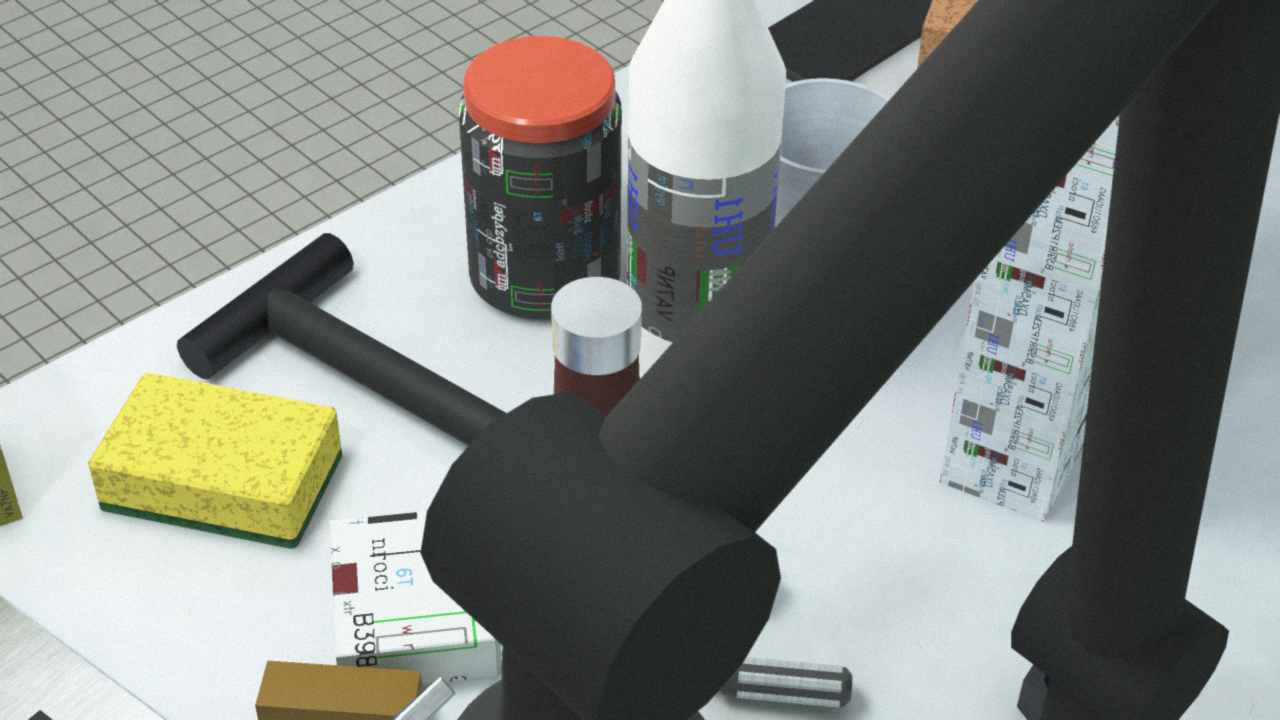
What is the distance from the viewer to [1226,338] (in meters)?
0.58

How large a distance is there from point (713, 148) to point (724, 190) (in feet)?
0.09

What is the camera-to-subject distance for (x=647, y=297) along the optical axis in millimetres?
1007

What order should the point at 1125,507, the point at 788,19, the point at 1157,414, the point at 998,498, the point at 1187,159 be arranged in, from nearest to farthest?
the point at 1187,159, the point at 1157,414, the point at 1125,507, the point at 998,498, the point at 788,19

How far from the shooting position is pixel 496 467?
1.395ft

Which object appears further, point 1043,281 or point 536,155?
point 536,155

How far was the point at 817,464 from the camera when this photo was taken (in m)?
1.01

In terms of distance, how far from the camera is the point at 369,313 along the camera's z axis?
1089 millimetres

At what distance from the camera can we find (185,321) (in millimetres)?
1083

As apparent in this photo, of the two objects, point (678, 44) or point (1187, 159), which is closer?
point (1187, 159)

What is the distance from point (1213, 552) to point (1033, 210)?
1.869 feet

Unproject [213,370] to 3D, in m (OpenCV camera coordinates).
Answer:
(-0.227, 0.006, 1.038)

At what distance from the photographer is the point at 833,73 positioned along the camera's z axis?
1248 millimetres

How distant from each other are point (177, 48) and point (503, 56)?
156.1 cm

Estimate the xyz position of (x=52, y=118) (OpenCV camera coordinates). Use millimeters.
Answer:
(-716, -294, 2375)

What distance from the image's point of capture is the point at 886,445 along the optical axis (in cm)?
102.0

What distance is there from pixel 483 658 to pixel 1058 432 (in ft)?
0.97
